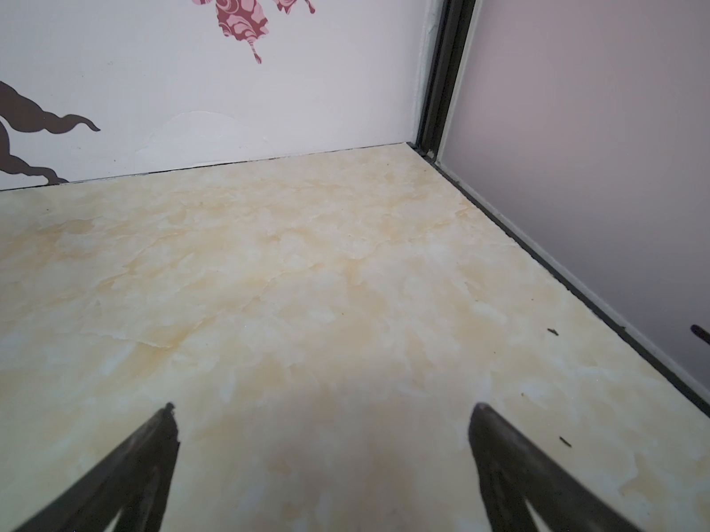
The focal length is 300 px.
In this photo, of the spot at pixel (x=346, y=305) and the spot at pixel (x=454, y=100), the more distant one is the spot at pixel (x=454, y=100).
The depth of the spot at pixel (x=213, y=42) is 14 inches.
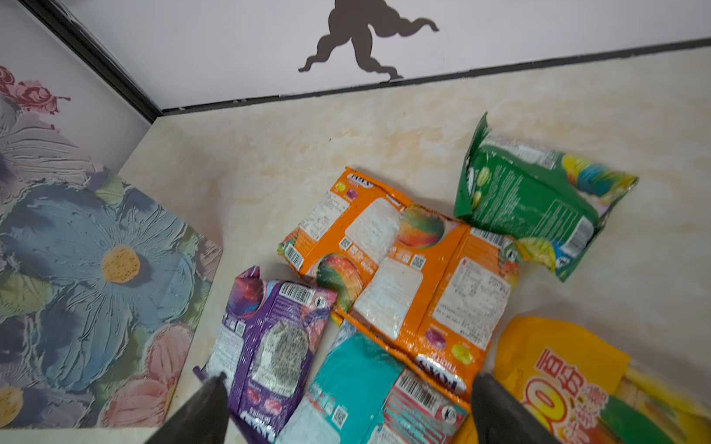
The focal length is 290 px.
In this photo, of the spot at pixel (x=389, y=423) and the spot at pixel (x=634, y=124), the more distant one is the spot at pixel (x=634, y=124).
The depth of the spot at pixel (x=83, y=21) is 23 inches.
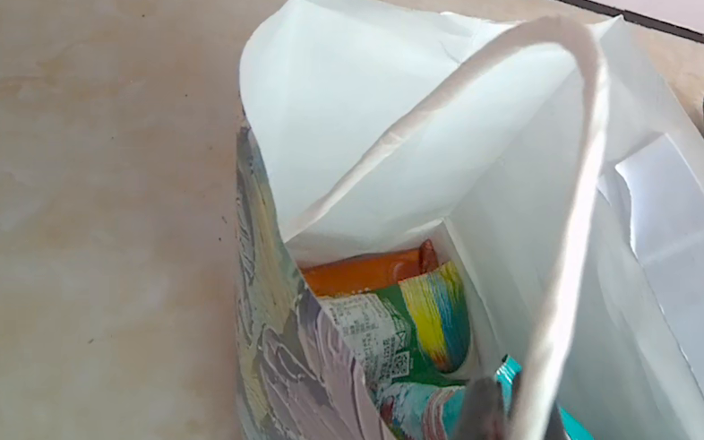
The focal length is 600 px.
In this photo, of the spot at pixel (x=185, y=45) and the spot at pixel (x=20, y=378), the more distant one is the spot at pixel (x=185, y=45).
The depth of the spot at pixel (x=431, y=254) is 16 inches.
